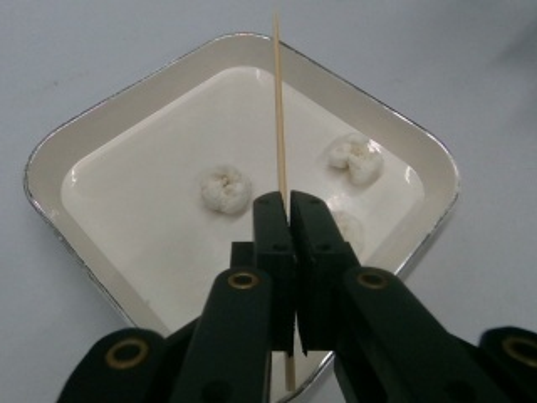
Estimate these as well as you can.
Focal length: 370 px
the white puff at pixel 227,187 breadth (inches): 0.9
